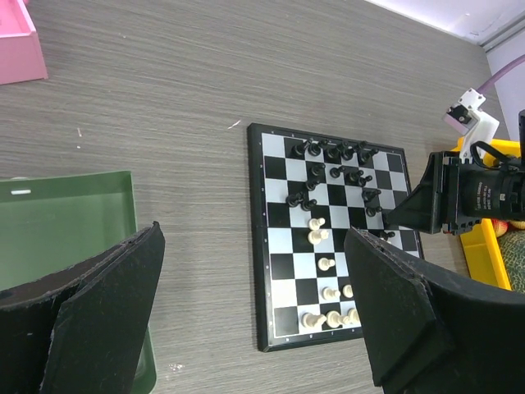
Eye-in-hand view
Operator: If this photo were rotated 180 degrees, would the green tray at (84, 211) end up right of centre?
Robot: yes
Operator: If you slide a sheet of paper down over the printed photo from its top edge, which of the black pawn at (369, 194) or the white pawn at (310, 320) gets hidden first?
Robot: the black pawn
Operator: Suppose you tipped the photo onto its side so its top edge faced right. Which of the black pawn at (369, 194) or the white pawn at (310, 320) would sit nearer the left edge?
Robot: the white pawn
